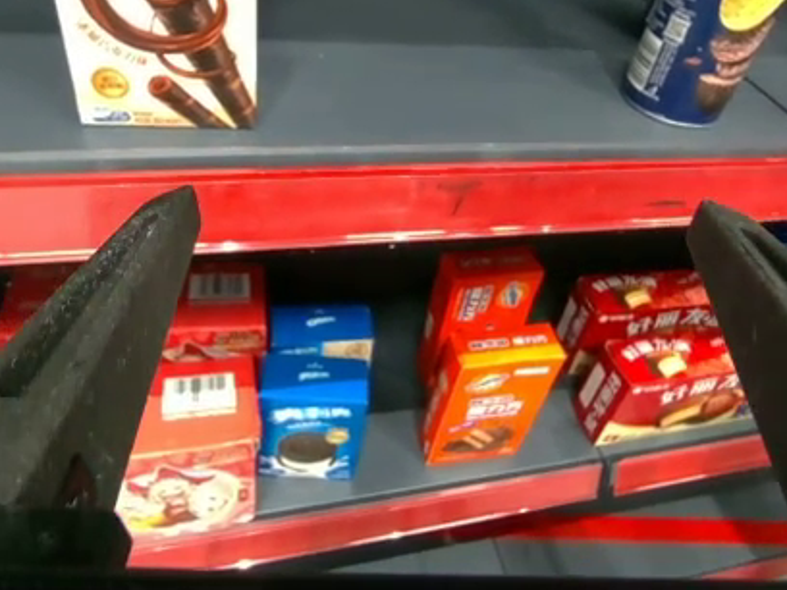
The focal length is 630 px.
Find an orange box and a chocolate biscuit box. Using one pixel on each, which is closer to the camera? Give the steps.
Orange box: at (490, 378), depth ~ 57.9 cm
Chocolate biscuit box: at (153, 12), depth ~ 27.4 cm
Depths: 27.4 < 57.9
Answer: chocolate biscuit box
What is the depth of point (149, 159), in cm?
29.3
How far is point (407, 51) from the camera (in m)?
0.418
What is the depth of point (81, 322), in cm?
8.9
